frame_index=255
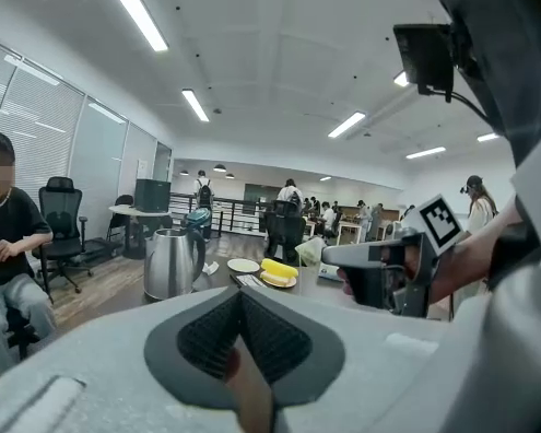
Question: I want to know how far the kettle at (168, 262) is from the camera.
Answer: 0.4 m, roughly.

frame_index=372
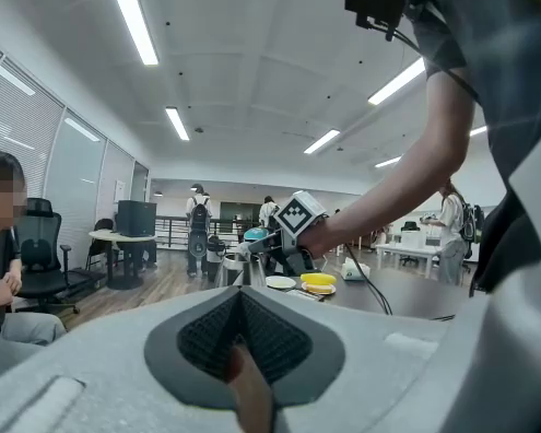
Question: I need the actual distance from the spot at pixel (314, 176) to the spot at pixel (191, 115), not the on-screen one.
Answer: roughly 4.1 m

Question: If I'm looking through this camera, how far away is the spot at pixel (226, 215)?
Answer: Its depth is about 5.3 m.

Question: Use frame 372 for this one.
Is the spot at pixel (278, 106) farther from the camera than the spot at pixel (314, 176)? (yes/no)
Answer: No.

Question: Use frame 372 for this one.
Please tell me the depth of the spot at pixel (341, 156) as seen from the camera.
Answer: Somewhere near 5.6 m.

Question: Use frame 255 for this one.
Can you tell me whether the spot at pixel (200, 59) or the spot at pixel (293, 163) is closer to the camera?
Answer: Going with the spot at pixel (200, 59).

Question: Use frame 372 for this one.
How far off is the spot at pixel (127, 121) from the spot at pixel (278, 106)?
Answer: Approximately 3.4 m.

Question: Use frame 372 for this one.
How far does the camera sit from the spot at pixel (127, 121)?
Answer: About 2.3 m.

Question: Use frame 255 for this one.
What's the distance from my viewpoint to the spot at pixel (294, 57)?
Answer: Its depth is about 2.3 m.

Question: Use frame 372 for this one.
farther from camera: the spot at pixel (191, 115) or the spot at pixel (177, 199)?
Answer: The spot at pixel (177, 199), I'd say.

